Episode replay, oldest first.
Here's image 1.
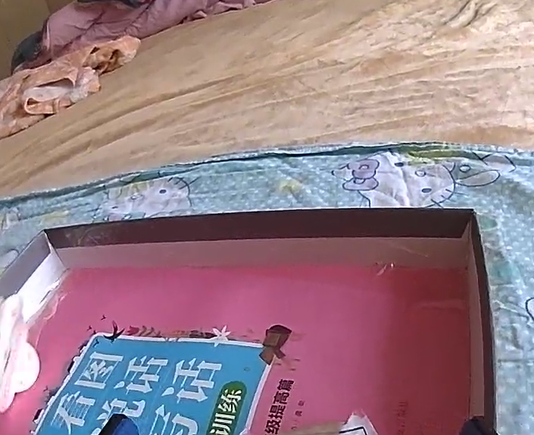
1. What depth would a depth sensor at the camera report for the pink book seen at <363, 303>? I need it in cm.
23.6
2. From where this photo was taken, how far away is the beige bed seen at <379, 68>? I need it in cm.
54.9
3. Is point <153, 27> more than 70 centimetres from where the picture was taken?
yes
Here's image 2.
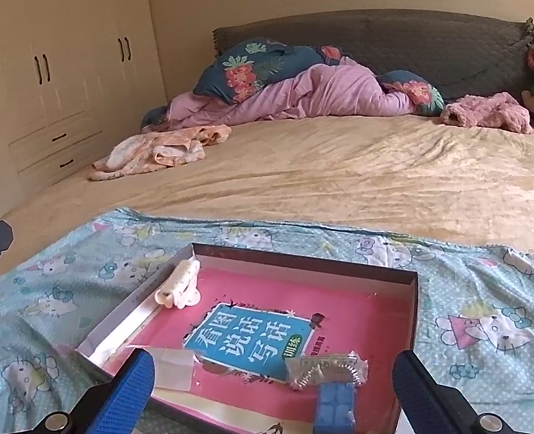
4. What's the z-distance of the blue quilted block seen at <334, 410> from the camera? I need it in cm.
20.8
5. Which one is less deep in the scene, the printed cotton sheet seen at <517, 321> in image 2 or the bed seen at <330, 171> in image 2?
printed cotton sheet
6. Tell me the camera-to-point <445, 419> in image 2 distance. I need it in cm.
6.4
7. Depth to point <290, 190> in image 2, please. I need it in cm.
68.2
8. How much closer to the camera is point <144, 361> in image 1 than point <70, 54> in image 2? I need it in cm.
167.4
